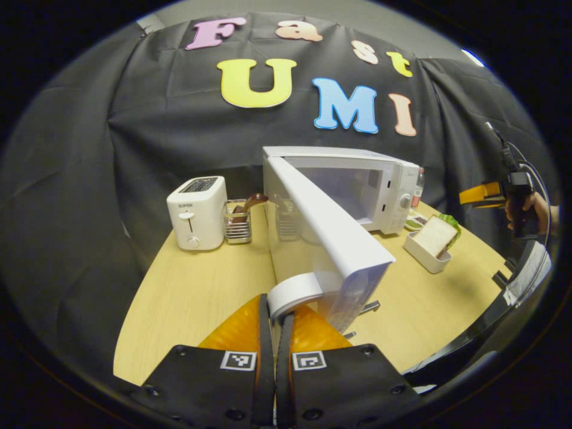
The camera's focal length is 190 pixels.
<question>Please report the distance between the lens and the white toaster at pixel (196, 211). [centimeters] Round it.</question>
<answer>I'd estimate 43 centimeters.</answer>
<question>How far away from the viewer does the white microwave at pixel (363, 185) sit, in centimeters? Round it.</question>
<answer>The camera is 61 centimeters from the white microwave at pixel (363, 185).</answer>
<question>From the camera's point of view, is point (136, 199) more than 100 centimeters away? Return a boolean.</question>
<answer>False</answer>
